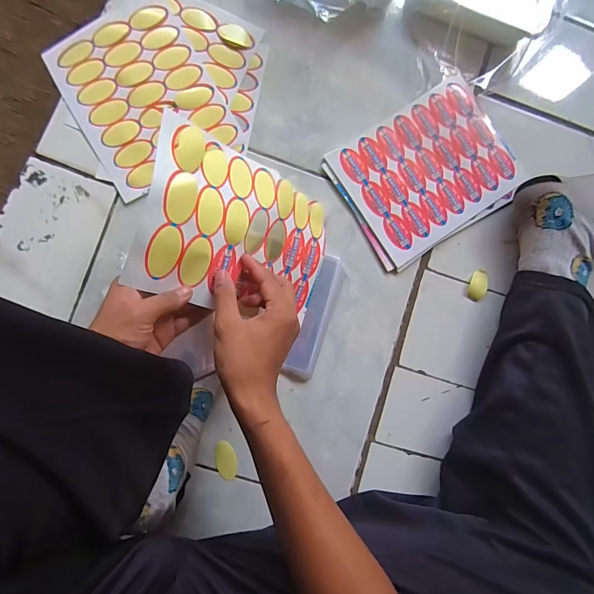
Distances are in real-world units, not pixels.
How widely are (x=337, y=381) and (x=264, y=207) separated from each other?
0.240 metres

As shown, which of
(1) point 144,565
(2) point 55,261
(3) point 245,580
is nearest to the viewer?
(1) point 144,565

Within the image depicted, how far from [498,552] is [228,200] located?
0.443 m

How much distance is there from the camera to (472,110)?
1.676ft

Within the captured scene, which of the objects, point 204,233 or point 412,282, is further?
point 412,282

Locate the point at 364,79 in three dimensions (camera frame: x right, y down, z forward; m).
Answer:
(0.094, -0.301, 0.502)

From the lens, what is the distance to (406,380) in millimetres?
481

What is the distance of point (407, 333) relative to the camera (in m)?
0.488

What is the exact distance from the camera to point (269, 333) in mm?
326

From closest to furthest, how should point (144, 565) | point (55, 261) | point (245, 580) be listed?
point (144, 565), point (245, 580), point (55, 261)

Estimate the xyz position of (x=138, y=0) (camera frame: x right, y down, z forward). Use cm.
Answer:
(-21.0, -39.1, 47.8)

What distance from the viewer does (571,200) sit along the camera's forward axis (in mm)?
446

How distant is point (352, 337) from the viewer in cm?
47.8

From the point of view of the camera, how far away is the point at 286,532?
1.010ft

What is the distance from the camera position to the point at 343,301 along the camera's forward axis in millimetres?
479

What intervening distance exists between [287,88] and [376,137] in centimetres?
13.8

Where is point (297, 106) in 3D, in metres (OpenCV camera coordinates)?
(0.000, -0.258, 0.491)

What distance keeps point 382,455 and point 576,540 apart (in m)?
0.209

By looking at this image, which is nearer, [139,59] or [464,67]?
[139,59]

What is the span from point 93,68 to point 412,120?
42.3 centimetres

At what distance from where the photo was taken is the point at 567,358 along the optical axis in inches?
15.83

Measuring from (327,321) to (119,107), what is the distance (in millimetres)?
383
